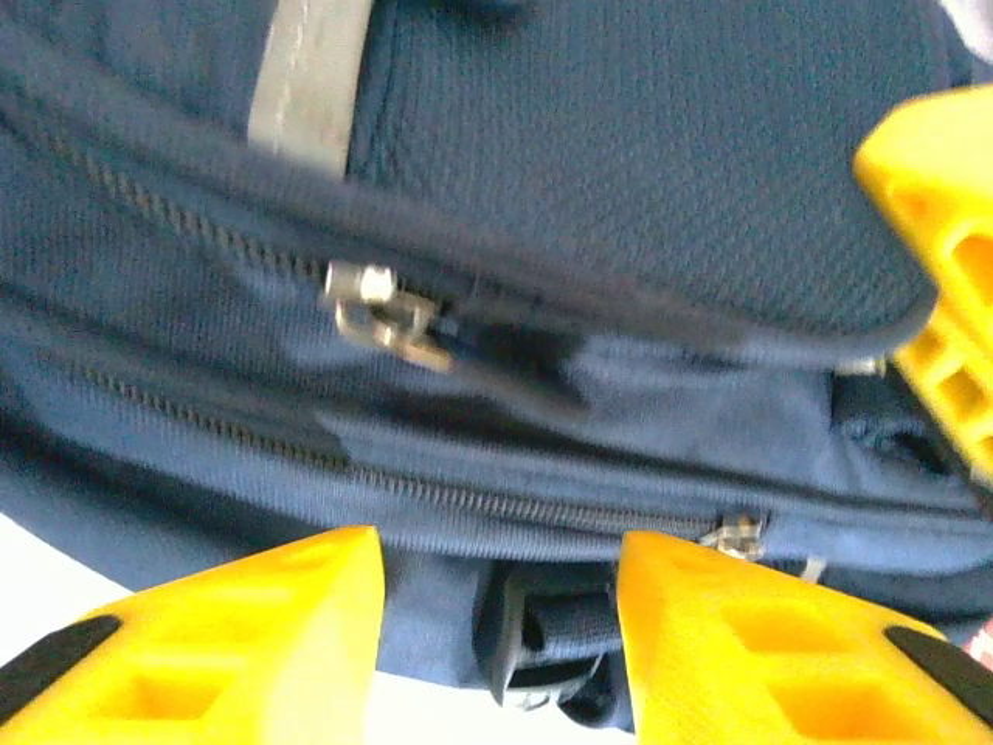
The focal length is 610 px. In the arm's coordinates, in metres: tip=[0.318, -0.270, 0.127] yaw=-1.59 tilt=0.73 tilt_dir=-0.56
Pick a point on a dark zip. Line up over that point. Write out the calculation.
Dark zip: pixel (501, 505)
Where the gripper would land: (455, 537)
Error right in the picture ≈ 0.007 m
Error up in the picture ≈ 0.006 m
Picture right, in the arm's axes = (cos(yaw), sin(yaw)) = (cos(-1.59), sin(-1.59)) = (-0.019, -1.000)
Picture up, in the arm's axes = (-sin(yaw), cos(yaw)) = (1.000, -0.019)
Move = error right × picture right + error up × picture up = 0.007 × (-0.019, -1.000) + 0.006 × (1.000, -0.019) = (0.006, -0.007) m
New position = tip + move = (0.318, -0.270) + (0.006, -0.007) = (0.324, -0.277) m
Distance to move = √(0.006² + (-0.007)²) = 0.009 m
Already lined up (within 0.02 m)? 0.009 < 0.02, so yes
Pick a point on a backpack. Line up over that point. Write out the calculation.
Backpack: pixel (643, 249)
Where the gripper would land: (455, 537)
Error right in the picture ≈ 0.013 m
Error up in the picture ≈ 0.046 m
Picture right, in the arm's axes = (cos(yaw), sin(yaw)) = (cos(-1.59), sin(-1.59)) = (-0.019, -1.000)
Picture up, in the arm's axes = (-sin(yaw), cos(yaw)) = (1.000, -0.019)
Move = error right × picture right + error up × picture up = 0.013 × (-0.019, -1.000) + 0.046 × (1.000, -0.019) = (0.046, -0.014) m
New position = tip + move = (0.318, -0.270) + (0.046, -0.014) = (0.364, -0.284) m
Distance to move = √(0.046² + (-0.014)²) = 0.048 m
Already lined up (within 0.02 m)? 0.048 ≥ 0.02, so no
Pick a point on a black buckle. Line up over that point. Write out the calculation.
Black buckle: pixel (532, 671)
Where the gripper would land: (455, 537)
Error right in the picture ≈ 0.027 m
Error up in the picture ≈ -0.034 m
Picture right, in the arm's axes = (cos(yaw), sin(yaw)) = (cos(-1.59), sin(-1.59)) = (-0.019, -1.000)
Picture up, in the arm's axes = (-sin(yaw), cos(yaw)) = (1.000, -0.019)
Move = error right × picture right + error up × picture up = 0.027 × (-0.019, -1.000) + (-0.034) × (1.000, -0.019) = (-0.035, -0.026) m
New position = tip + move = (0.318, -0.270) + (-0.035, -0.026) = (0.283, -0.296) m
Distance to move = √((-0.035)² + (-0.026)²) = 0.044 m
Already lined up (within 0.02 m)? 0.044 ≥ 0.02, so no
